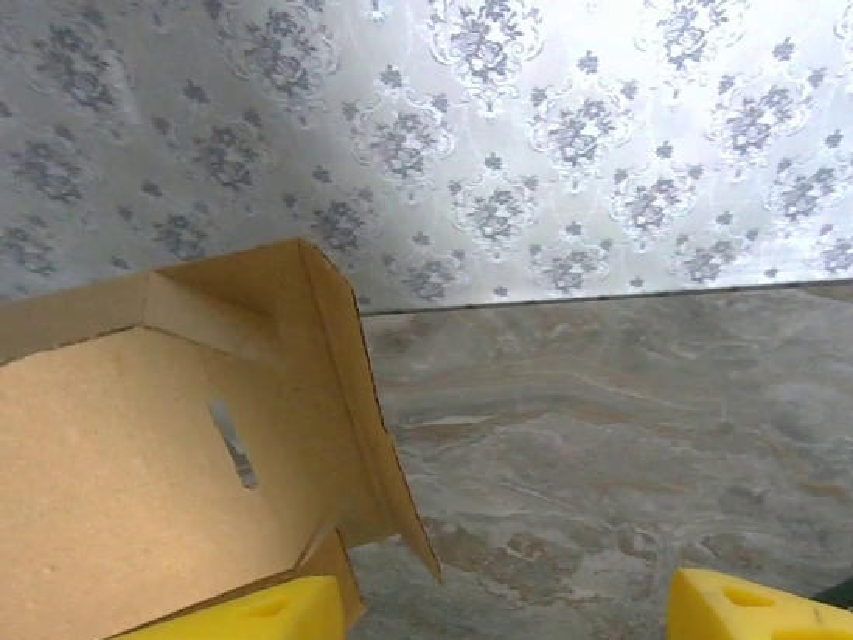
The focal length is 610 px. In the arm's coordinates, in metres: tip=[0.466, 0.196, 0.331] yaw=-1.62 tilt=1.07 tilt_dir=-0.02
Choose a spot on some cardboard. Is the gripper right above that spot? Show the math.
Cardboard: at (198, 454)
Going straight down, the gripper lands: below the picture
Gap right in the picture ≈ -0.114 m
Gap up in the picture ≈ 0.079 m
Picture right, in the arm's axes = (cos(yaw), sin(yaw)) = (cos(-1.62), sin(-1.62)) = (-0.049, -0.999)
Picture up, in the arm's axes = (-sin(yaw), cos(yaw)) = (0.999, -0.049)
Move = gap right × picture right + gap up × picture up = -0.114 × (-0.049, -0.999) + 0.079 × (0.999, -0.049) = (0.085, 0.110) m
Target = tip + move = (0.466, 0.196) + (0.085, 0.110) = (0.551, 0.306) m
Length of the move = √(0.085² + 0.110²) = 0.139 m
Lined up (within 0.02 m)? 0.139 ≥ 0.02, so no
